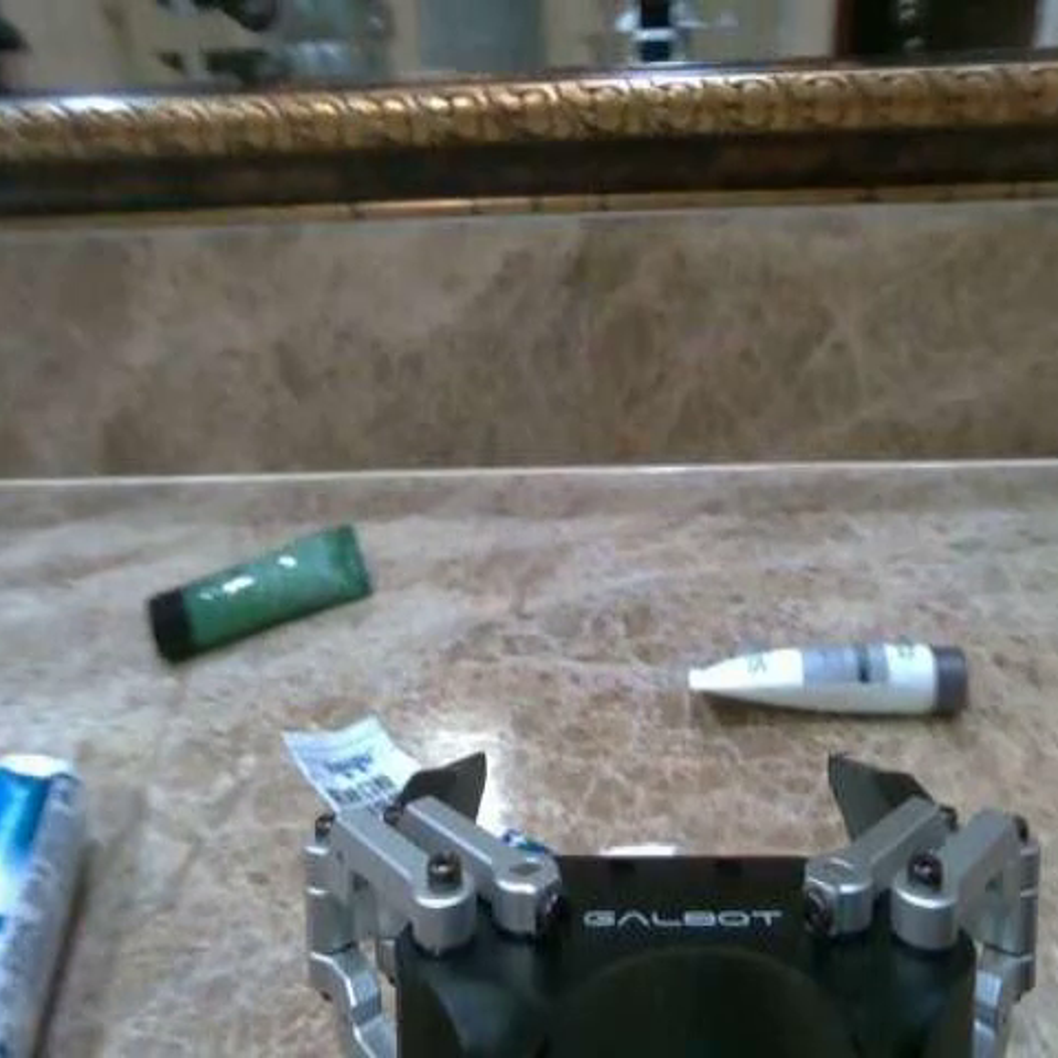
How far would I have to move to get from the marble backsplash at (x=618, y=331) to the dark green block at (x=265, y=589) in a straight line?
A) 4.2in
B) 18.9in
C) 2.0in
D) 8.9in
D) 8.9in
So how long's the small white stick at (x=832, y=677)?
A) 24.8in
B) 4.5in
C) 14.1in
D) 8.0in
B) 4.5in
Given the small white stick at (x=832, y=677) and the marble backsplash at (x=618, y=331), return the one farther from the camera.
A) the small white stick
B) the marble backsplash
B) the marble backsplash
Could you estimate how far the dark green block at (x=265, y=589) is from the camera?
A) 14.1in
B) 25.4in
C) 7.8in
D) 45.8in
A) 14.1in
